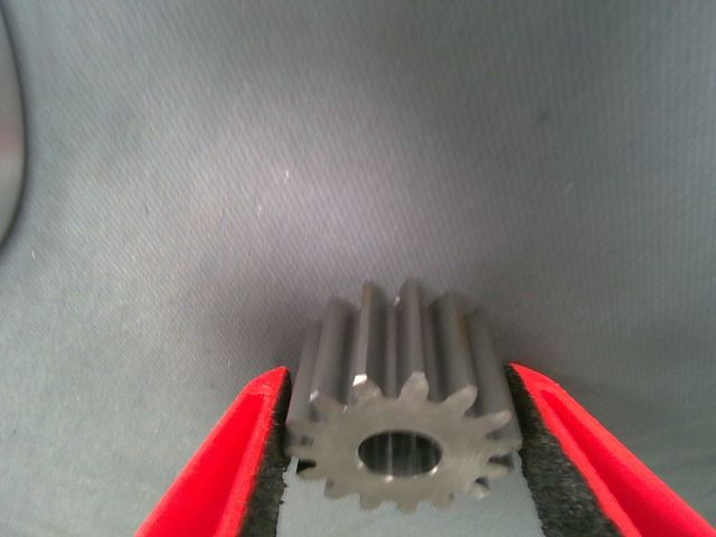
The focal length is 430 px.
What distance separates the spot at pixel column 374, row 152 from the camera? 7.5 centimeters
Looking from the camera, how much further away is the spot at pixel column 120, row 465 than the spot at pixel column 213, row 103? 6.2 centimeters
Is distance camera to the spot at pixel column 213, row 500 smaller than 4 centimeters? No
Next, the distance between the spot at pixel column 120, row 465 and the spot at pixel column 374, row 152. 12.7 centimeters
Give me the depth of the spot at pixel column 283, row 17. 6.6 centimeters
